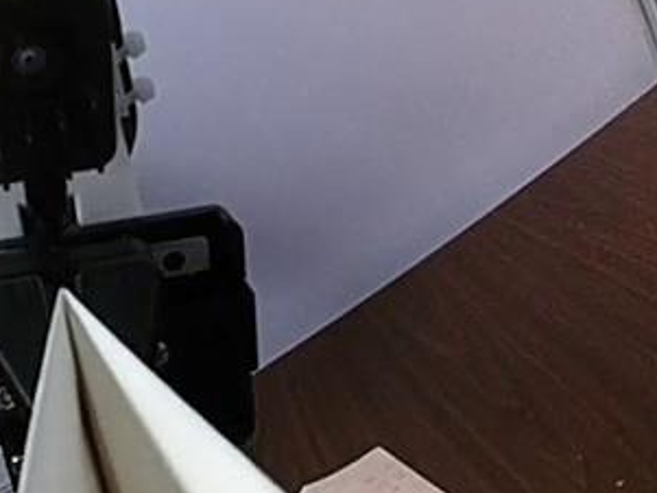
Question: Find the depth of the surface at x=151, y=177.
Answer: 69.8 cm

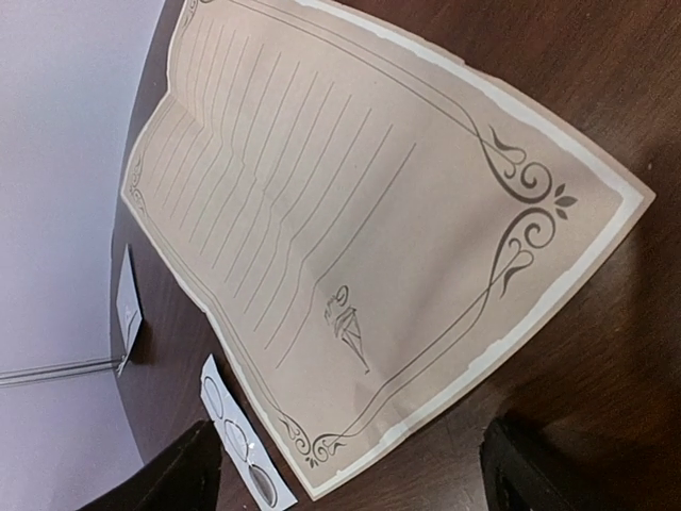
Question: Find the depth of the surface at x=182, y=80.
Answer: 19.4 cm

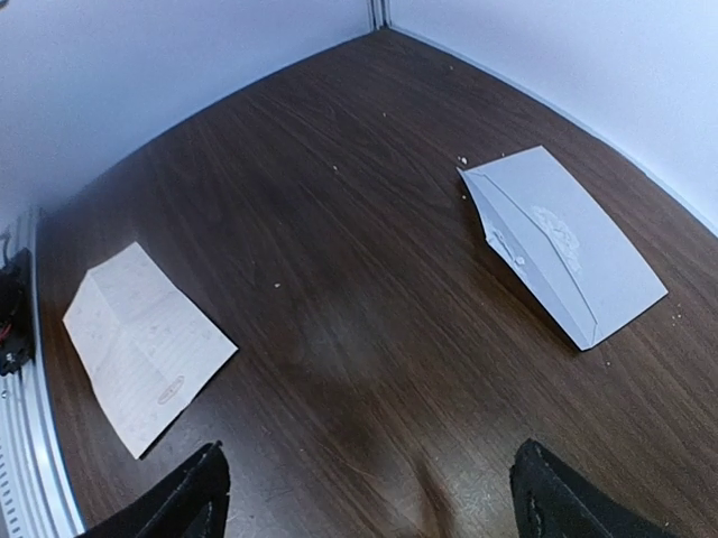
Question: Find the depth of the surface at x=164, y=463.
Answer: 25.7 cm

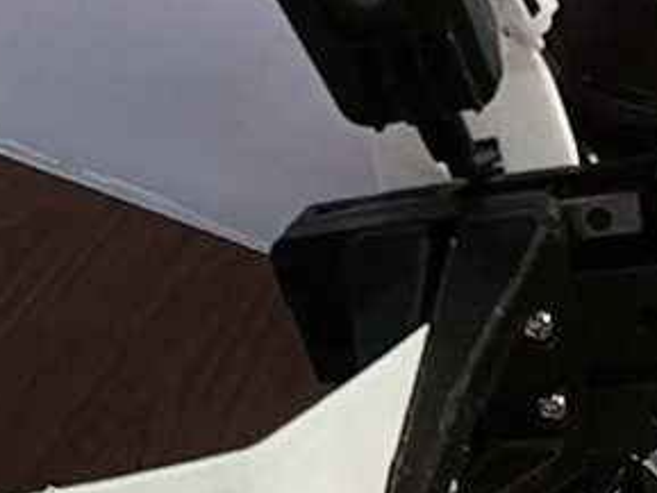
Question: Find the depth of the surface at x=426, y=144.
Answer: 17.4 cm

